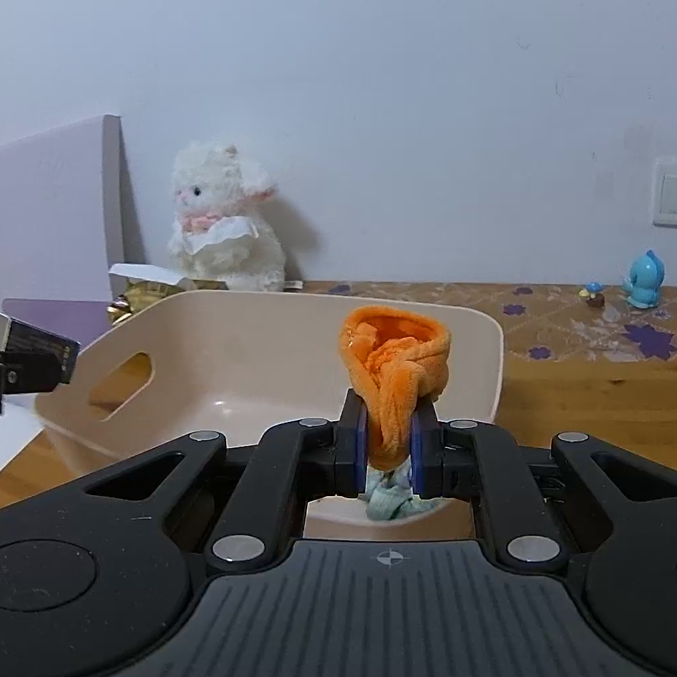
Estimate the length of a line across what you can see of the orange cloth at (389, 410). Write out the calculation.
True span ≈ 4.5 cm
Endpoints: (386, 470), (396, 308)
Span in the image = sqrt((396 - 386)^2 + (470 - 308)^2) = 162 px
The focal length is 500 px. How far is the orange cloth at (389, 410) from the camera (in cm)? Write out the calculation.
Distance = focal length * true span / span in the image = 500 * 4.5 / 162 = 13.9 cm
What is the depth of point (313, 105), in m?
0.626
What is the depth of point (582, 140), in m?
0.581
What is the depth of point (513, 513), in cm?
6.5
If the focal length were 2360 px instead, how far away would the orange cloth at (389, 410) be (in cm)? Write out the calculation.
Distance = focal length * true span / span in the image = 2360 * 4.5 / 162 = 65.6 cm
